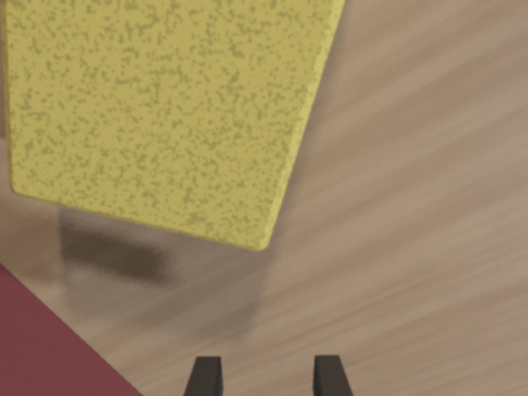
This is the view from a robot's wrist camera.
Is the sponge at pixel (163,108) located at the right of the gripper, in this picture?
nope
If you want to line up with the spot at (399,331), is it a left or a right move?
right
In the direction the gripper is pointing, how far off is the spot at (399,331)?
2.5 centimeters
